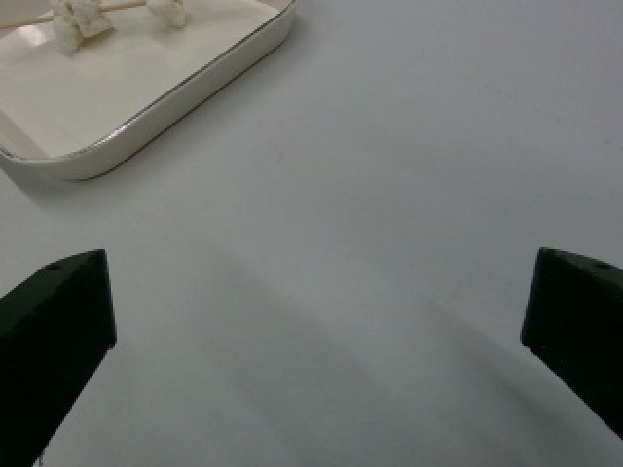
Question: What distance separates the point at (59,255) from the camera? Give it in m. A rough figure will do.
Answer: about 0.14 m

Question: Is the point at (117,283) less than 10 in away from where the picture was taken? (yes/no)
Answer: yes

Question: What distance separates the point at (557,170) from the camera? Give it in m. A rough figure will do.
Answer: about 0.15 m

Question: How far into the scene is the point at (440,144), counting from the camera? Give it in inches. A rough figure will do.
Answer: about 6 in

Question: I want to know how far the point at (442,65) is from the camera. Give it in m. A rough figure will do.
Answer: about 0.18 m

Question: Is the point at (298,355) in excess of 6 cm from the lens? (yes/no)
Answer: yes

